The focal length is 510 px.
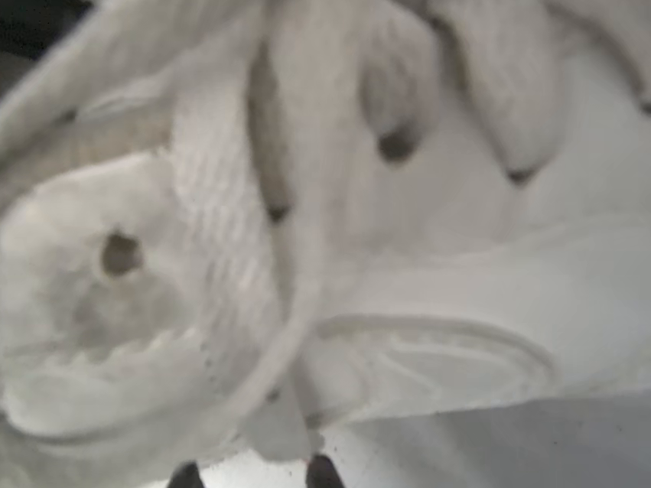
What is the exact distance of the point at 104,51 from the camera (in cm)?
4.7

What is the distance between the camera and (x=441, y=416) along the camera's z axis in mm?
158

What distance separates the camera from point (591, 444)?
0.151 metres

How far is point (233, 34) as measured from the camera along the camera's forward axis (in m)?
0.050

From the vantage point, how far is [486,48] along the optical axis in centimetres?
5.5

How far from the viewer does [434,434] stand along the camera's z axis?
157 mm

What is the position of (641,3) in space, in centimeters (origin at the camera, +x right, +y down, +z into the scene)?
(3.3, -2.4, 5.8)

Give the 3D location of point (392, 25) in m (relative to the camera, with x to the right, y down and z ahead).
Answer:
(0.006, -0.021, 0.052)

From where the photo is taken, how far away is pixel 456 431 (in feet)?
0.513

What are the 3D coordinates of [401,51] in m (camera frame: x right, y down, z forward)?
(0.007, -0.018, 0.053)

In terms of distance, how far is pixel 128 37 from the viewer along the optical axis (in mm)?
46

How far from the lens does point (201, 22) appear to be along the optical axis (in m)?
0.048
